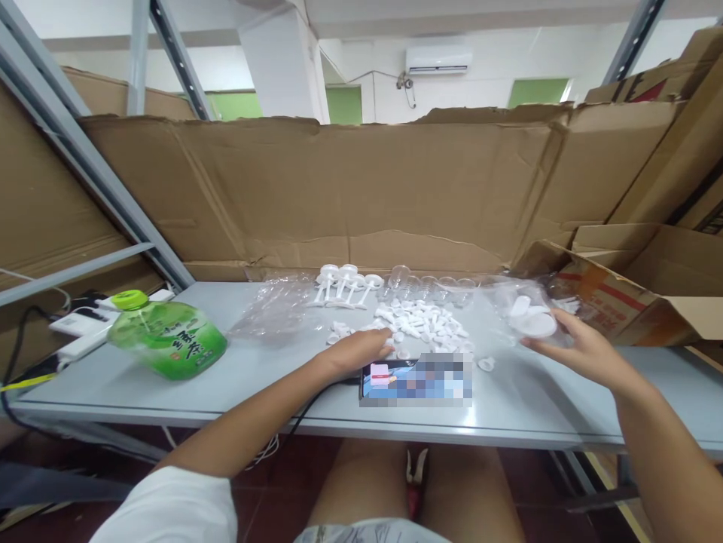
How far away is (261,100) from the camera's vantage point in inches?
67.78

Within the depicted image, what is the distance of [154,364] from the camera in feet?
1.188

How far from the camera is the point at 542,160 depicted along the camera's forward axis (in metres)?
0.399

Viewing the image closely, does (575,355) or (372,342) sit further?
(372,342)

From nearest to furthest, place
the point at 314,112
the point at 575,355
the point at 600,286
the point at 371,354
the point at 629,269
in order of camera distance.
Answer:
the point at 575,355 → the point at 371,354 → the point at 600,286 → the point at 629,269 → the point at 314,112

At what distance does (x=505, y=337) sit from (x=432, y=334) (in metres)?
0.132

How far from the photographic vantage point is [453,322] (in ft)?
1.527

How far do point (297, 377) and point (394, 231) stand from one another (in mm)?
423

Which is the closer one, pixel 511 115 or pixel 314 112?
pixel 511 115

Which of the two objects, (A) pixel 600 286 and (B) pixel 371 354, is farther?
(A) pixel 600 286

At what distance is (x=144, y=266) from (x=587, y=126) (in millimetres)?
1028

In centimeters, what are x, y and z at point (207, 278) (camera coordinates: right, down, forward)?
(-44.0, 2.7, 72.9)

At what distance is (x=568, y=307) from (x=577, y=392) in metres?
0.203

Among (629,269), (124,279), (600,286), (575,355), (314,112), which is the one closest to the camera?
(575,355)

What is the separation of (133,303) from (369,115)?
3.591 metres

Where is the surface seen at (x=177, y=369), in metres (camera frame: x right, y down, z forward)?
(-0.278, 0.197, 0.391)

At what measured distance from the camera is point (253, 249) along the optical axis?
0.646 meters

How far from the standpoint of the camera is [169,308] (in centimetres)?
42.3

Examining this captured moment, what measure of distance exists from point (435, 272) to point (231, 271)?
558 millimetres

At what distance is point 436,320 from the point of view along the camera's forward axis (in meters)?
0.471

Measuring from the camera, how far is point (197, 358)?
1.332ft

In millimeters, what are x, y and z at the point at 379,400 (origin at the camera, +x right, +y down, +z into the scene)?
(27, 243, 341)

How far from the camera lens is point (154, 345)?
346 millimetres
